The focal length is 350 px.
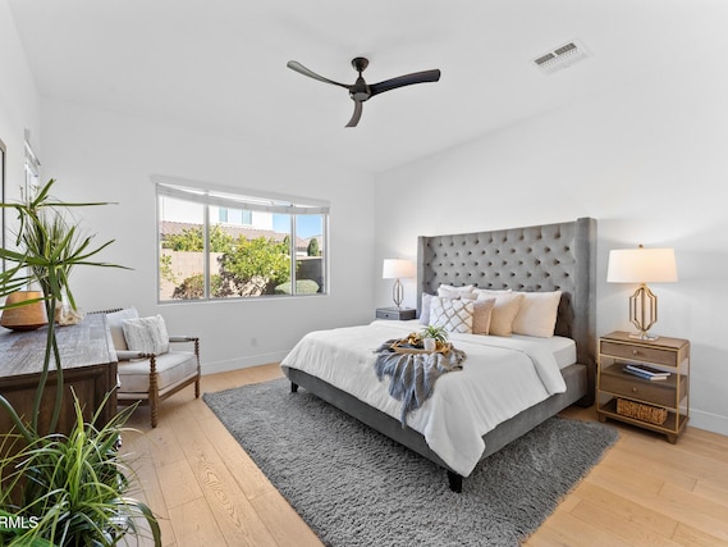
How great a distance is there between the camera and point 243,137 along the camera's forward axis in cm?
403

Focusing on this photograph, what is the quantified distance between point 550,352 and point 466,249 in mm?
1659

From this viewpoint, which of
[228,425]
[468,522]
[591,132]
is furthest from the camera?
[591,132]

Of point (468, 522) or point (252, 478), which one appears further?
point (252, 478)

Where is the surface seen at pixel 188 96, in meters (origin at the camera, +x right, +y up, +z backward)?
(-1.55, 1.56, -3.09)

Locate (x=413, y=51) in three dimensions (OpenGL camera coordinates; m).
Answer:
(0.35, 1.56, -2.49)

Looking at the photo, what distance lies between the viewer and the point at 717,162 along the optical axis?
262cm

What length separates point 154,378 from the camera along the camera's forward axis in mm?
2658

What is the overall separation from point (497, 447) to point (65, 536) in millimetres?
2044

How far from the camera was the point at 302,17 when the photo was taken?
2.14 m

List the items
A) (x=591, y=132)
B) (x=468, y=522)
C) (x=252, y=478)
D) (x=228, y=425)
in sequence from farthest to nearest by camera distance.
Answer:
(x=591, y=132) > (x=228, y=425) > (x=252, y=478) > (x=468, y=522)

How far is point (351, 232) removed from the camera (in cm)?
519

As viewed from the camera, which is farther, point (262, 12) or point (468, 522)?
point (262, 12)

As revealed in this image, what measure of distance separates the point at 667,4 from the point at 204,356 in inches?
186

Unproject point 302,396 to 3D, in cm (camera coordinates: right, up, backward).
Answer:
(-57, -114, -326)

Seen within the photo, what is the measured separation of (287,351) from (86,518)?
3916 mm

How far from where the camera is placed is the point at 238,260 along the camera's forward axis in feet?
14.3

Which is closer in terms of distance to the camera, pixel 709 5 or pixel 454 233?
pixel 709 5

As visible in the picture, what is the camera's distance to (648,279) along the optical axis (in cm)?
251

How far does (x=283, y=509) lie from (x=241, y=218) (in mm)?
3333

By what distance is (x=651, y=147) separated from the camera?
9.53ft

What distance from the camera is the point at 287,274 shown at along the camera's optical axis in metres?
4.77

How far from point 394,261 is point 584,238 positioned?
6.95ft
